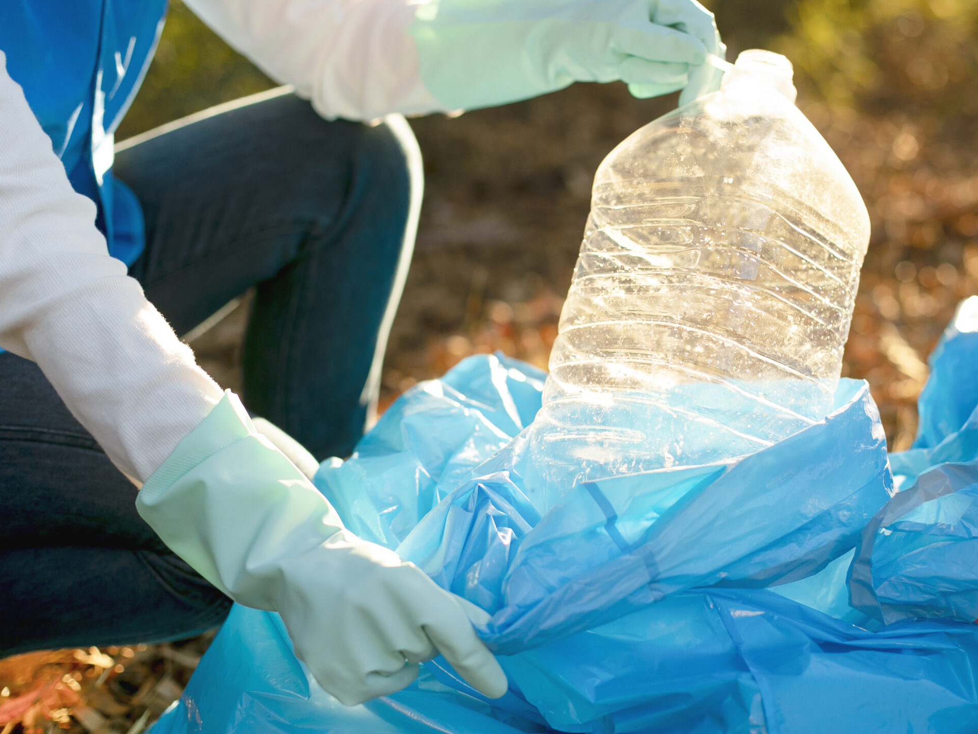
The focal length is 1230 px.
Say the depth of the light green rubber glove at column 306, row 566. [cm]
~69.5 centimeters
